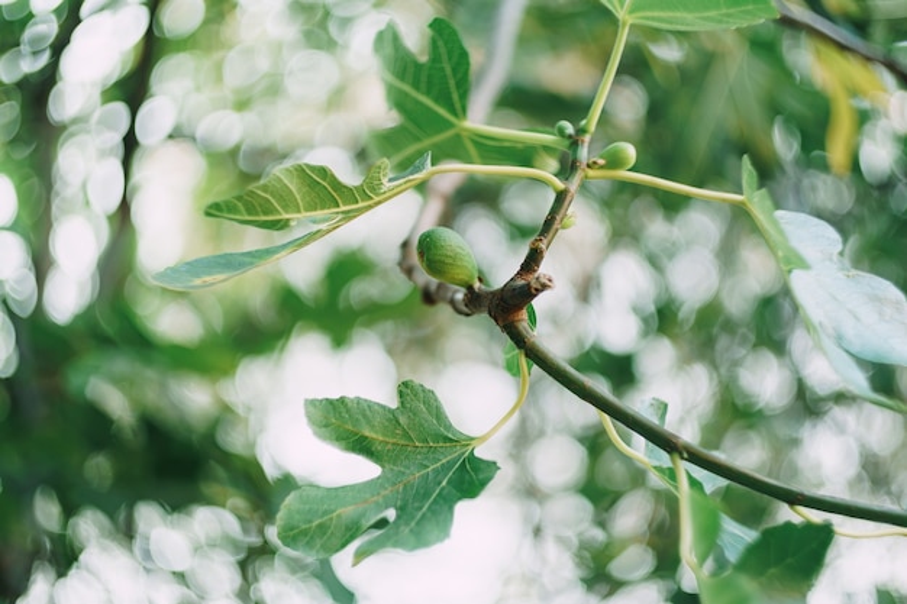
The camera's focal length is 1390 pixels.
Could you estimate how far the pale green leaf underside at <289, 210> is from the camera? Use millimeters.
Roughly 613mm from the viewpoint.

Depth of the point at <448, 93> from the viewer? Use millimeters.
Looks like 800mm.

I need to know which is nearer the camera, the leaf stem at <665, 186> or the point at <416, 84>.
The closer one is the leaf stem at <665, 186>.

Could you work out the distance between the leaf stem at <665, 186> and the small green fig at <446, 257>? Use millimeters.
It's about 108mm.

